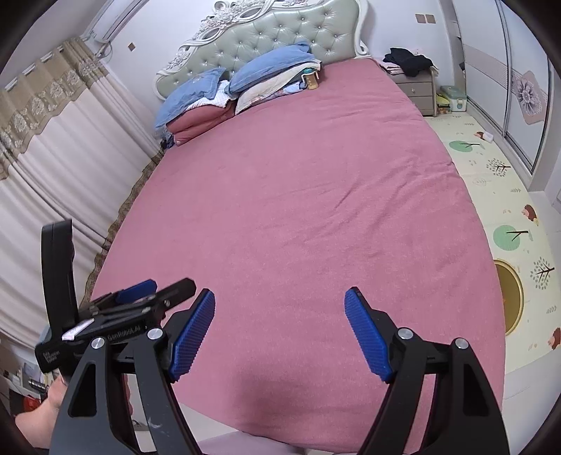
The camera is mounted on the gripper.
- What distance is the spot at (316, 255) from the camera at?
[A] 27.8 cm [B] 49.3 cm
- [B] 49.3 cm
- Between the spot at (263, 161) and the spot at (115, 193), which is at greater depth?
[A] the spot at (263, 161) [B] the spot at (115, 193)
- [B] the spot at (115, 193)
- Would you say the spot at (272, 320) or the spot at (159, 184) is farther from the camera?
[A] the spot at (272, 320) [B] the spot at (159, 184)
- [B] the spot at (159, 184)
